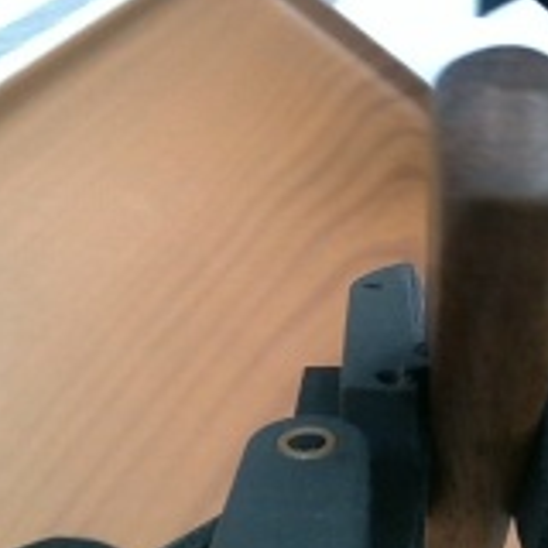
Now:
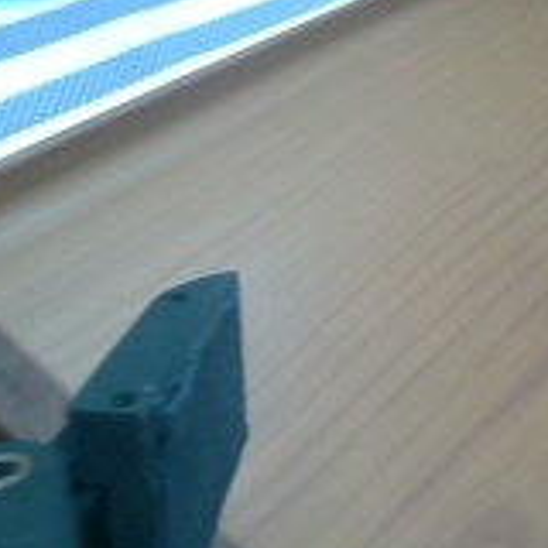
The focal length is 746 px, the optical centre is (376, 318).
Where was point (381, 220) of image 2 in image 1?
[61, 331]
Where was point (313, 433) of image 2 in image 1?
out of view
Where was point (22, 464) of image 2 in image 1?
on the gripper
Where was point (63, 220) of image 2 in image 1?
out of view
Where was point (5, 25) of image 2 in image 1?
out of view
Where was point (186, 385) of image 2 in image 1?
on the gripper
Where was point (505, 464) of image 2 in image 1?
out of view
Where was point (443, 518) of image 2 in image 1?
out of view
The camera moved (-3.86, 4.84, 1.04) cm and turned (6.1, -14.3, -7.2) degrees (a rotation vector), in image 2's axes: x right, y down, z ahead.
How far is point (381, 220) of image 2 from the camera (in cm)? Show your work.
In image 1: (61, 331)
Lens distortion: small
Corrected for the turn = (61, 331) rotated by (-6.1, 14.3, 7.2) degrees = (258, 381)
Parallax in y = 381 - 220 = 161 px
Pixels from centre = 381 - 318 = 63 px
Depth = (focal length * move down - pixels from centre * move ahead) / parallax = (746 * 4.84 - 63 * 1.04) / 161 = (3610.64 - 65.52) / 161 = 3545.12 / 161 = 22.0 cm
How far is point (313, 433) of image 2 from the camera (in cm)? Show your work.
In image 1: out of view, so can't triangulate
Depth by eye ~ 17.4 cm
